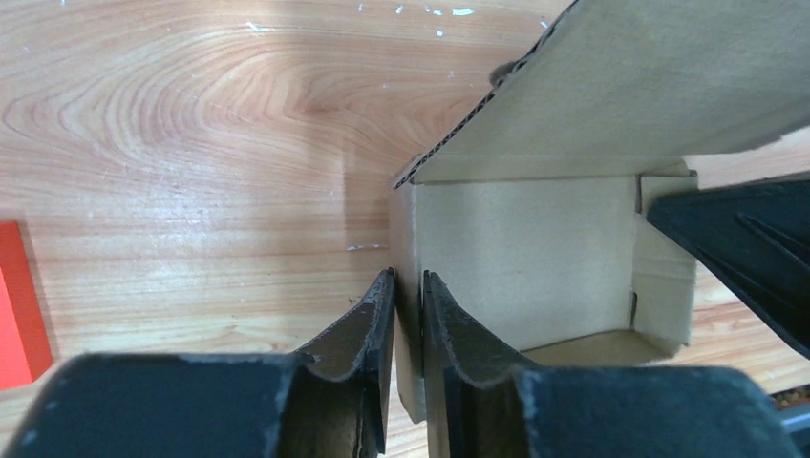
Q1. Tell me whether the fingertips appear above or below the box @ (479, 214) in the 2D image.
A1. below

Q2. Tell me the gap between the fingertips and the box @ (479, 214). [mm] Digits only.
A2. 43

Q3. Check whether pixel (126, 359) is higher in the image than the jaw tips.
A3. no

